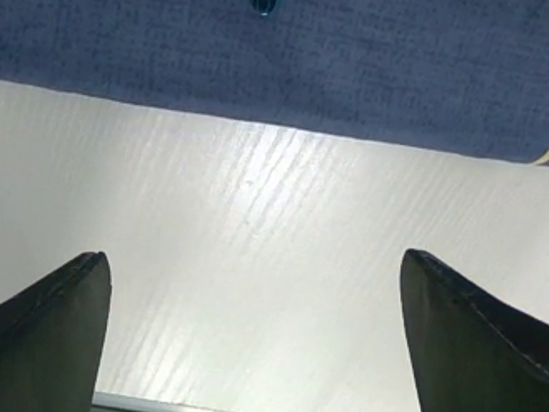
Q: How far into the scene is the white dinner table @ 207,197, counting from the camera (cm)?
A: From the lens, the white dinner table @ 207,197 is about 26.6cm away.
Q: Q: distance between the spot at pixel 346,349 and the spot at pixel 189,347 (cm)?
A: The 3D distance between the spot at pixel 346,349 and the spot at pixel 189,347 comes to 8.1cm.
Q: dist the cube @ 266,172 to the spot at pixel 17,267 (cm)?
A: I can't tell, because I don't see any cube.
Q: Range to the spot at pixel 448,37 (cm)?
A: The distance between the lens and the spot at pixel 448,37 is 25.5cm.
